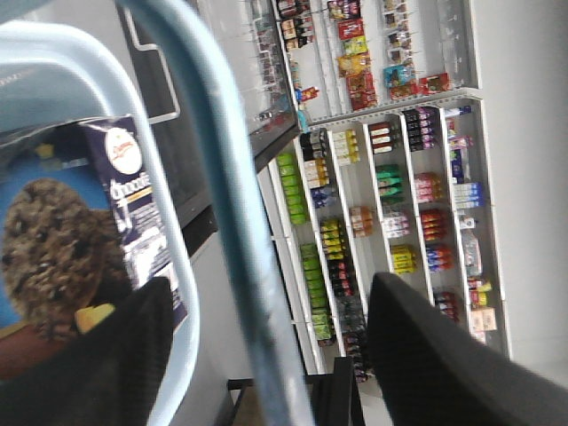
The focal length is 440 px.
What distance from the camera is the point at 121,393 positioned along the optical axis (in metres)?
0.082

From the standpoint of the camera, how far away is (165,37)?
9.1cm

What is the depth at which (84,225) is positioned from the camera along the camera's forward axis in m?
0.210

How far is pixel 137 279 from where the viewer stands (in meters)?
0.212

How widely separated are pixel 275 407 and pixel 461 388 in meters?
0.048

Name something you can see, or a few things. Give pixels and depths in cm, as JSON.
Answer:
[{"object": "cookies", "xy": [80, 223], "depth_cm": 21.0}, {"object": "basket", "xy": [178, 265], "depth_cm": 25.0}]

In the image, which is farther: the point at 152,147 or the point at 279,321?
the point at 152,147

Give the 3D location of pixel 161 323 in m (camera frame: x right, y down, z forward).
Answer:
(-0.028, 0.032, 0.108)

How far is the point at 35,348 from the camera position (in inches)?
8.84

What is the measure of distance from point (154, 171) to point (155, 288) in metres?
0.139

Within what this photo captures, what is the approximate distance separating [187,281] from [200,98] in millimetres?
184

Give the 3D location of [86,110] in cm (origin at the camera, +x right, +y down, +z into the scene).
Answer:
(-10.2, -4.5, 23.8)

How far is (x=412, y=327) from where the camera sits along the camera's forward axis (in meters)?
0.094

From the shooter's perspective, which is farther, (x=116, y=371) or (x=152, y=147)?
(x=152, y=147)

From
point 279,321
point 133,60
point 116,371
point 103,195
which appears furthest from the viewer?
point 133,60

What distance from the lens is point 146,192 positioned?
22.5 cm

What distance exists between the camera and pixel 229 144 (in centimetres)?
9.1

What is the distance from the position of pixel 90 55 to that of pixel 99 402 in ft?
0.643
